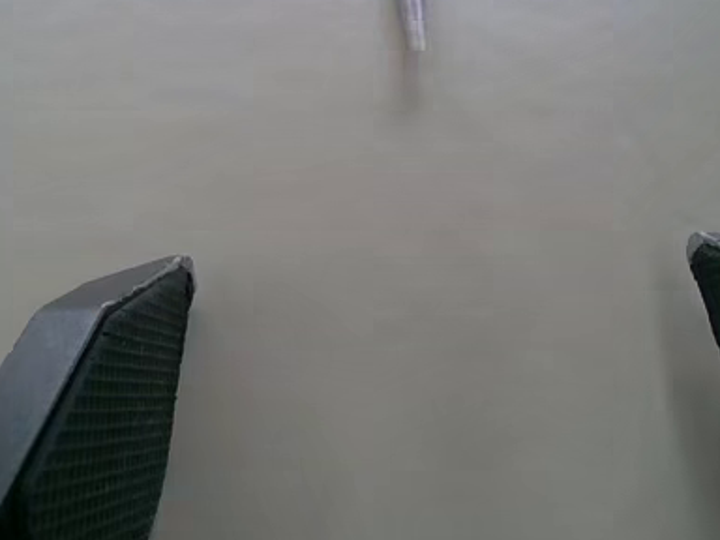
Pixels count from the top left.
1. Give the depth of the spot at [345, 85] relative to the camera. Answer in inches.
5 in.
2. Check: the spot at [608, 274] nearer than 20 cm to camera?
Yes.
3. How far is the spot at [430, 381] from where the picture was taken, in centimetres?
10 cm.
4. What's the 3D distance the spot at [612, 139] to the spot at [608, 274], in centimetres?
3 cm.
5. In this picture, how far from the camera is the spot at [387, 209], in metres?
0.12 m.
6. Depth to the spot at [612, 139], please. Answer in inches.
5 in.
